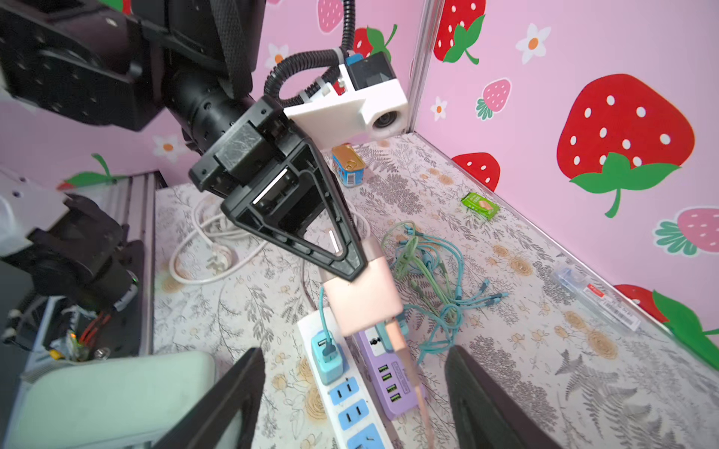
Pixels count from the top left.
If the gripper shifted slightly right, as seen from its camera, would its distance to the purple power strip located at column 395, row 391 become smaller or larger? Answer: smaller
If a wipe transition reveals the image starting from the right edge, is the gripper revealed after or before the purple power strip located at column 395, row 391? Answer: after
